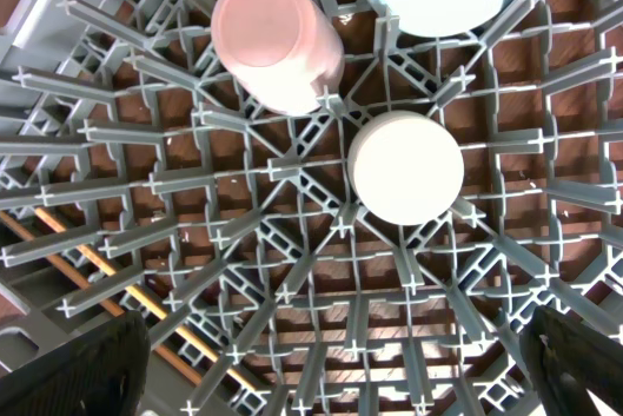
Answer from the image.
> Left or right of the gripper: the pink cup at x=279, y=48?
Measured against the claw, the pink cup at x=279, y=48 lies left.
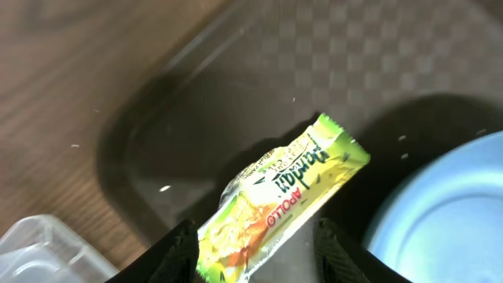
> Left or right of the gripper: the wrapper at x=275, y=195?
Measured against the claw, the wrapper at x=275, y=195 lies right.
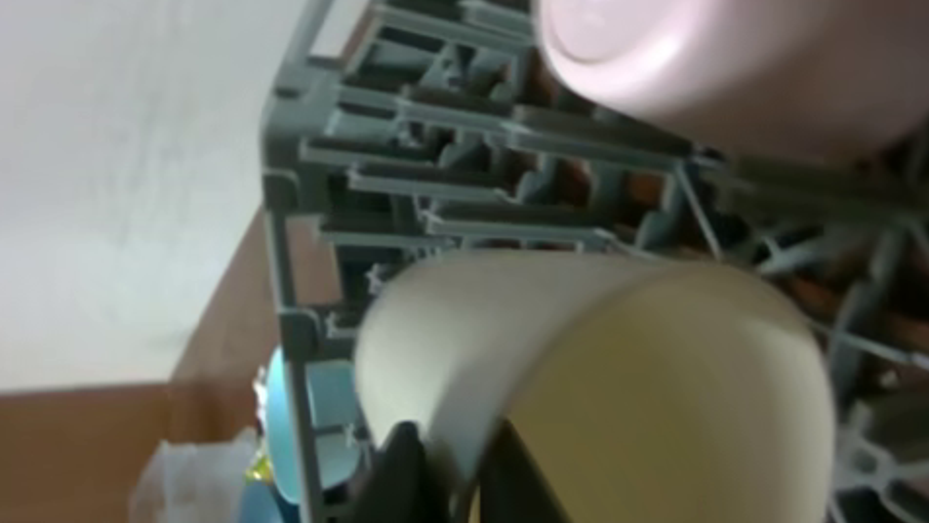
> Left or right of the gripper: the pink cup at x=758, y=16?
Measured against the claw, the pink cup at x=758, y=16 lies right.
